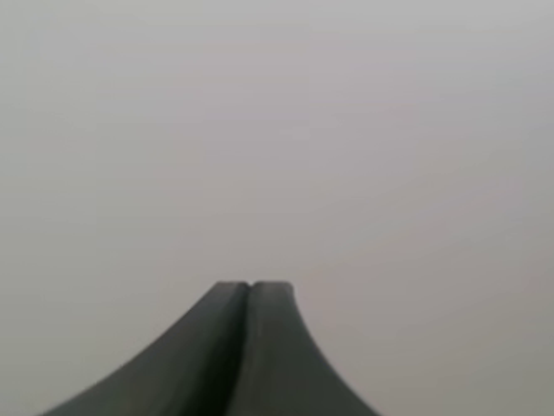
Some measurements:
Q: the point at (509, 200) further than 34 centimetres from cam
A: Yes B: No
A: A
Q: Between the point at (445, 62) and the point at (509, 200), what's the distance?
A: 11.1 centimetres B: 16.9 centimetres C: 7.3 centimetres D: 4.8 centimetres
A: A
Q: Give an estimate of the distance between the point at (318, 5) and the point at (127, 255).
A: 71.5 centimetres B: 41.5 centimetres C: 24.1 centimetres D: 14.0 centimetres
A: C
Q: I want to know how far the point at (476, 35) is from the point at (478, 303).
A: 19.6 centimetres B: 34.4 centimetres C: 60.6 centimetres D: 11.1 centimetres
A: A
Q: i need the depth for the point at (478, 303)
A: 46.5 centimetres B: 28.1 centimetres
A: A
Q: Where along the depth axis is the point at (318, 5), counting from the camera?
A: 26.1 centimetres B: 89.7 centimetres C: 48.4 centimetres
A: C
